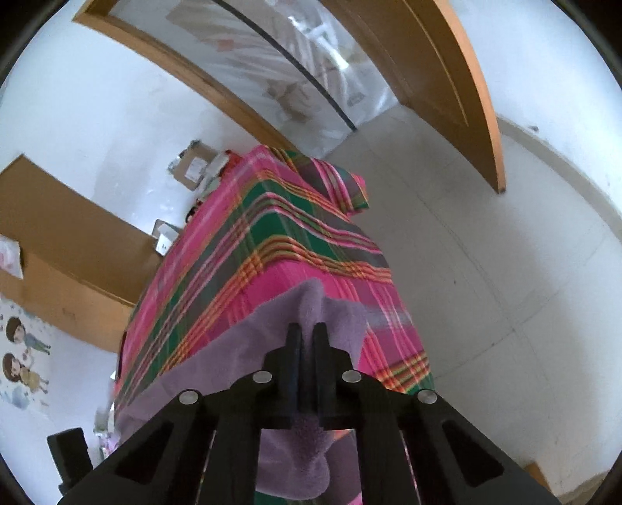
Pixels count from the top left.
- By how much does the camera's distance to the spot at pixel (367, 144) exceed its distance to the pale tiled floor at (486, 272)? Report lengths in cm. Digits only.
= 68.0
- Next, the distance between the pale tiled floor at (486, 272) and the spot at pixel (183, 251). Report lengths in cm. Digits only.
= 84.6
- So how far away from us is the spot at pixel (149, 227) in this picture? Report lengths in cm. Digits only.
= 132.9
- Pick the farther one: the spot at pixel (352, 130) or the spot at pixel (183, 251).
= spot at pixel (352, 130)
- Is the spot at pixel (444, 145) farther from the camera than the spot at pixel (300, 180), or is it the other way around?
= spot at pixel (444, 145)
- What's the camera's distance to the spot at pixel (339, 127)? Report lengths in cm. Digits only.
= 142.9
- distance the spot at pixel (339, 127) and the spot at pixel (444, 145)
Report lengths in cm. Digits only.
= 76.0
